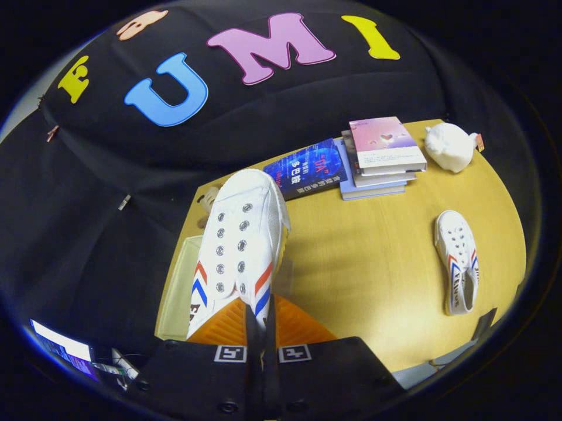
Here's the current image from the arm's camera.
### Where along the depth axis is the blue book @ (x=308, y=168), counting from the camera (cm)? Format: JSON
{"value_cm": 51.8}

### Depth reading at the surface at (x=264, y=129) (cm)? Format: JSON
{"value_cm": 68.2}

### quick check: the surface at (x=263, y=316) or the yellow table @ (x=369, y=275) closer to cam? Format: JSON
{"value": "surface at (x=263, y=316)"}

### I need to know which of the surface at (x=309, y=340) and the surface at (x=355, y=137) is farther from the camera. Format: JSON
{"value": "surface at (x=355, y=137)"}

### How far away does the surface at (x=284, y=326) sit from the point where this was shot (cm)? Format: JSON
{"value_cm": 9.1}

